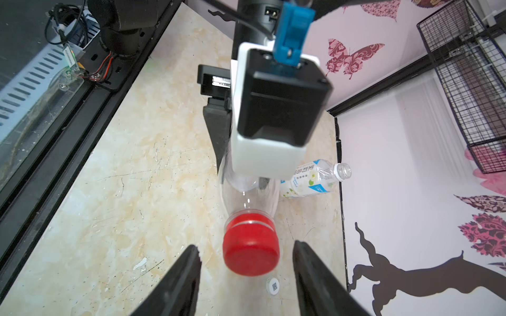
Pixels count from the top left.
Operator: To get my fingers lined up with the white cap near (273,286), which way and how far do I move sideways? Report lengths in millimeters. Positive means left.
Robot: -58
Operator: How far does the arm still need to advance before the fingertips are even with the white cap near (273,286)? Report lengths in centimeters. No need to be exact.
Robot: 17
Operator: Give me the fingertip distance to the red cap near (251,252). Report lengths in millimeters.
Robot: 5
